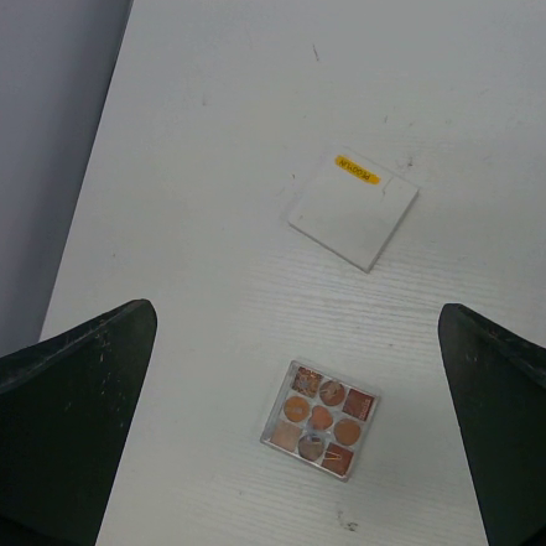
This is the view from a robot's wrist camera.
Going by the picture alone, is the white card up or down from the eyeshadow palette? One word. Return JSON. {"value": "up"}
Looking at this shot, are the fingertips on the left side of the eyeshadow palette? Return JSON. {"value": true}
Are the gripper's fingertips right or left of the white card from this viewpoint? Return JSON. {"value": "left"}
